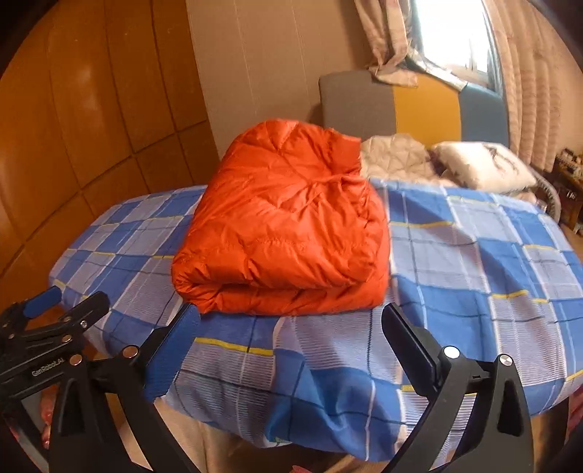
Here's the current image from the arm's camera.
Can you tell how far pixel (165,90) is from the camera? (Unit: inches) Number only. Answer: 40.3
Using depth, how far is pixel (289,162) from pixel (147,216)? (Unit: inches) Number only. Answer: 21.9
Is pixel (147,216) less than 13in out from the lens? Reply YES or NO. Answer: NO
